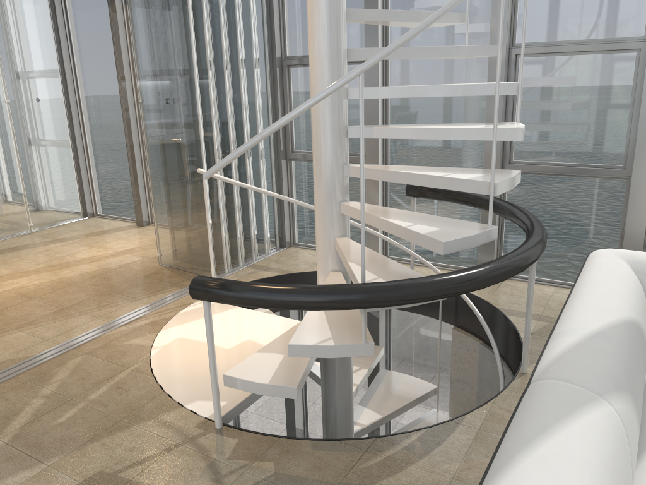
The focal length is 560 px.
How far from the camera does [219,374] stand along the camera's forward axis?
2.90 meters

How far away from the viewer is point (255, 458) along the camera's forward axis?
2.25 m

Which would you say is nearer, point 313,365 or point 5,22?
point 313,365

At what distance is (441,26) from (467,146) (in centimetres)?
89

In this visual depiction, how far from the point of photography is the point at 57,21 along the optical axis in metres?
5.78

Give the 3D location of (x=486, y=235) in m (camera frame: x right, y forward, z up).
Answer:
(0.71, 2.44, 0.03)

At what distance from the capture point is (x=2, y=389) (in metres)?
2.82

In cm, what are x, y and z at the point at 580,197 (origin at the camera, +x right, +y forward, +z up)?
(171, 372, 30)

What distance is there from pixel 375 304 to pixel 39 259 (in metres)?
3.88

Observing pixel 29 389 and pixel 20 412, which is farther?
pixel 29 389

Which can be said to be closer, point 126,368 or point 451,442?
point 451,442

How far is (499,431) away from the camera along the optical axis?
2.37 metres

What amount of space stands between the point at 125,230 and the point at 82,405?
3.39 metres

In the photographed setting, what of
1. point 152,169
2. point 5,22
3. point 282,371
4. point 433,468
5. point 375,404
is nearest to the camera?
point 433,468

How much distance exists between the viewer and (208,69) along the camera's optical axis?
396 centimetres

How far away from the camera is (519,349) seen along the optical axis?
10.5 feet

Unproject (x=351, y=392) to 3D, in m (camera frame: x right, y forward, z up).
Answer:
(0.18, 3.45, -0.92)

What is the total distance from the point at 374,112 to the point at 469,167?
81cm

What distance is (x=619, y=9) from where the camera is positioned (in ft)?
11.0

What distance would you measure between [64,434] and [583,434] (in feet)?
7.03

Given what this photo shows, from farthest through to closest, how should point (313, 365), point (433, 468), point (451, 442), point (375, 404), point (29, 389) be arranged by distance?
point (375, 404) → point (313, 365) → point (29, 389) → point (451, 442) → point (433, 468)

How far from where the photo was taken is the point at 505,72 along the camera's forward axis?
3.66 meters

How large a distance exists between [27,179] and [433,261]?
416 centimetres
